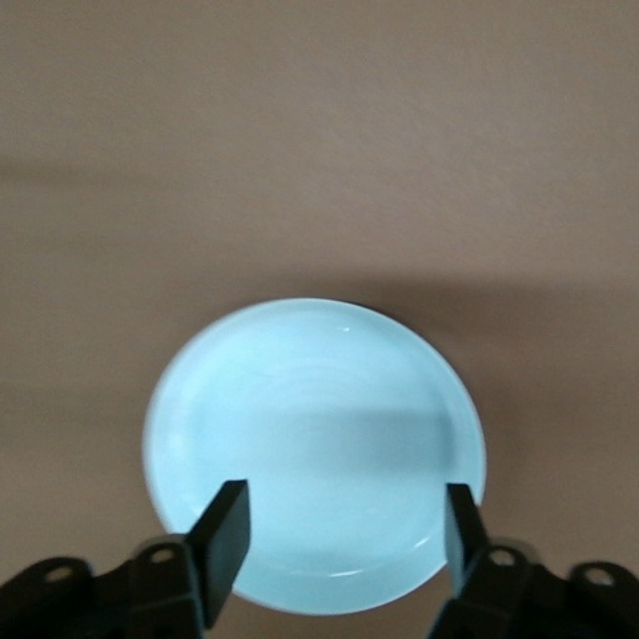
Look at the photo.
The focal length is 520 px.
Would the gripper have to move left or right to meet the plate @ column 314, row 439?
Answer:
left
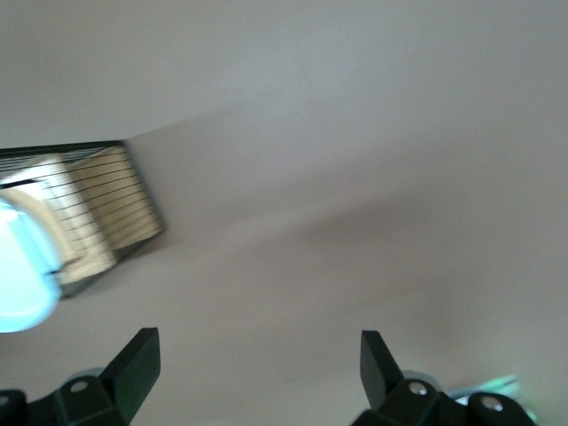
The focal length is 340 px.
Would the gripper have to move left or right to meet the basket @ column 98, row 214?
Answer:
left
